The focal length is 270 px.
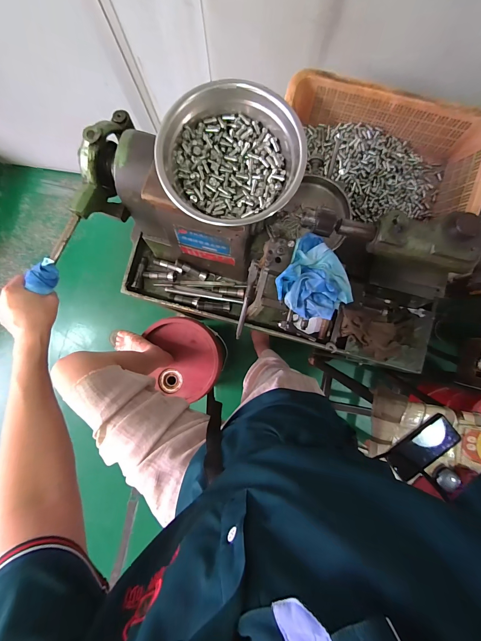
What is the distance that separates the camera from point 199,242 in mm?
489

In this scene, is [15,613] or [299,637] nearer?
[299,637]

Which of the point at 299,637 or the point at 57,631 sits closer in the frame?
the point at 299,637

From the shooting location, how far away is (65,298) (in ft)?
4.669

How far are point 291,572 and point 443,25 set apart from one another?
89.6cm

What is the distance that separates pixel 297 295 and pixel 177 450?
346mm

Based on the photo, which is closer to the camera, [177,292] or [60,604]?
[60,604]

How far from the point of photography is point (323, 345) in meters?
0.600

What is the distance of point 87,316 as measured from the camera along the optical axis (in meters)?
1.457

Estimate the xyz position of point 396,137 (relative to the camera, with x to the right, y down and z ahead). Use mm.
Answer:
(341, -398, 597)

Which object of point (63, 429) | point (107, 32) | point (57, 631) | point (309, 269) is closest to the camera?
point (57, 631)

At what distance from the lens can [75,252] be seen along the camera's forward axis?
140.8 centimetres

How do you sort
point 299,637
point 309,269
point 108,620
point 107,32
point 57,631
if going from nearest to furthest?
1. point 299,637
2. point 57,631
3. point 108,620
4. point 309,269
5. point 107,32

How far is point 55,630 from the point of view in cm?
20.0

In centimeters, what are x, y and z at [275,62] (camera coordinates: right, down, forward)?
(8.2, -60.6, 64.3)

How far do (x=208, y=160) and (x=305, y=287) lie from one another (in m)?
0.217

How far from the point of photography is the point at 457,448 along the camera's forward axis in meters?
0.609

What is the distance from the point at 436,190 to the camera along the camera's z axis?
0.619 metres

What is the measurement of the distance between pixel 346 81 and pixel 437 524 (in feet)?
2.291

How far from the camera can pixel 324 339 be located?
621 mm

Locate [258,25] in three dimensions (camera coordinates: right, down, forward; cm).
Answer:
(3.7, -61.8, 57.4)

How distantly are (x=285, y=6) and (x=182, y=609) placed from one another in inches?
35.07

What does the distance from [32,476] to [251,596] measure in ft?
0.844
